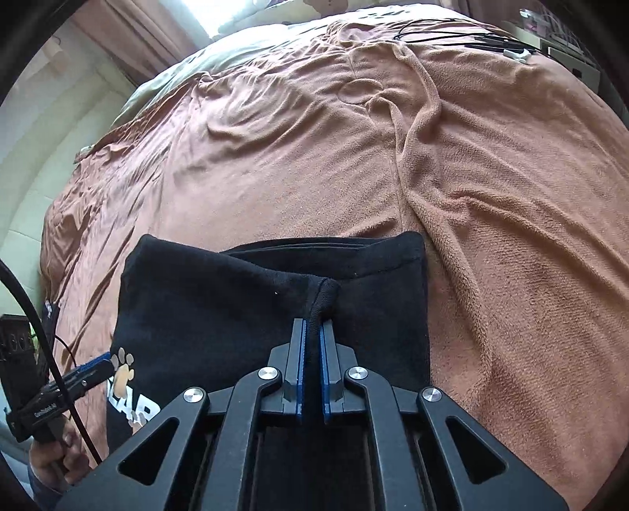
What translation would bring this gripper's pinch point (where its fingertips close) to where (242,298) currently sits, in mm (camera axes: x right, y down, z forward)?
(-44, -16, 17)

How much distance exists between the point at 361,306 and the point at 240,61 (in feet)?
2.80

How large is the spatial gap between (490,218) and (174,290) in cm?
22.1

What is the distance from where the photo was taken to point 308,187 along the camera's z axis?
199mm

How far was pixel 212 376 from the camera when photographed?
0.13 meters

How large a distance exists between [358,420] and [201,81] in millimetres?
855

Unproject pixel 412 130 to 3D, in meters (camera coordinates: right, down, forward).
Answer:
(0.079, -0.107, 0.167)

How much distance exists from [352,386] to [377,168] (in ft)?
0.52

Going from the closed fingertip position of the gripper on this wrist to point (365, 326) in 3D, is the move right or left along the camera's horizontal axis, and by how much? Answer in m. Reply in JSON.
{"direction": "right", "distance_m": 0.026}

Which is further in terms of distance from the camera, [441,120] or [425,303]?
[441,120]

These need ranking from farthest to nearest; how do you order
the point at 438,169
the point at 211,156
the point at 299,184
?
1. the point at 211,156
2. the point at 299,184
3. the point at 438,169

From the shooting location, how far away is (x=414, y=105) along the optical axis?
189 millimetres

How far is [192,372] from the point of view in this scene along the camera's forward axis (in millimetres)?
136

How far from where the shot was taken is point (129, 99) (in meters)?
0.72

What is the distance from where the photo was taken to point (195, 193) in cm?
27.0

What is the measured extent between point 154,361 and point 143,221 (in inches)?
10.26

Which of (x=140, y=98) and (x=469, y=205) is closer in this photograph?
(x=469, y=205)

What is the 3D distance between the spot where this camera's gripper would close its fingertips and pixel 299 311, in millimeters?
14

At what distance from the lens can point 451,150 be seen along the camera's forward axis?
0.520 ft

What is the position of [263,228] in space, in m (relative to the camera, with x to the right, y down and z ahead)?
(-0.040, -0.030, 0.201)

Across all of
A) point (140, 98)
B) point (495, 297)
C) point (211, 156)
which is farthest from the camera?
point (140, 98)

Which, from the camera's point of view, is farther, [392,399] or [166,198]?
[166,198]

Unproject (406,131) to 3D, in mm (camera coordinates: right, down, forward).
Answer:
(78, -111, 177)

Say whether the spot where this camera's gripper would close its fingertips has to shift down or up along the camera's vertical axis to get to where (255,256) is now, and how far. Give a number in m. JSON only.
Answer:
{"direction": "up", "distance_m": 0.042}

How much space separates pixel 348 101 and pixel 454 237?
0.19m

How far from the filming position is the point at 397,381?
10.8cm

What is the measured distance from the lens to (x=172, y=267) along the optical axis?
0.16 m
